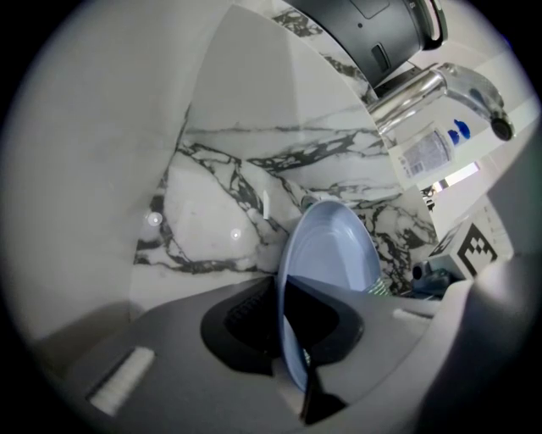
Is the camera closer to the surface at (364,130) than to the plate @ (330,250)?
Yep.
Is the camera closer to the surface at (316,169) than to the surface at (268,153)?
Nope.
Is the camera closer to the surface at (282,167) than to the surface at (232,257)?
Nope.
is the camera less than 10 in away from the surface at (246,168)
Yep.
